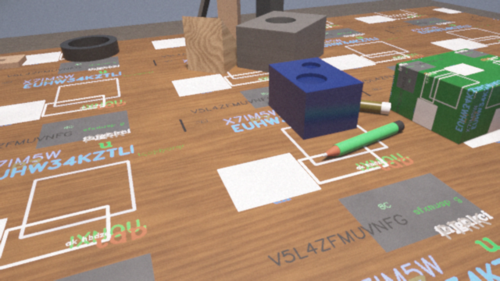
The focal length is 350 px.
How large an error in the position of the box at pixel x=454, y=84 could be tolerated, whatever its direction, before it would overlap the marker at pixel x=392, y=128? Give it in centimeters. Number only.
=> 3
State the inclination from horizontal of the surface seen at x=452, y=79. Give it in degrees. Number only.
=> 2
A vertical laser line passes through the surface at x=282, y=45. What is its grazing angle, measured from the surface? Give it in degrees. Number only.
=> 0
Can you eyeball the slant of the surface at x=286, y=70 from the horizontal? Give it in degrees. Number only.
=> 1
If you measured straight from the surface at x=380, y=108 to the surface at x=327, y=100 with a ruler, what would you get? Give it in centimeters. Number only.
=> 10
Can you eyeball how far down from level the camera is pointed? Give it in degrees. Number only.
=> 31
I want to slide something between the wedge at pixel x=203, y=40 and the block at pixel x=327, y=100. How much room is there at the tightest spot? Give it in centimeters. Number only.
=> 14
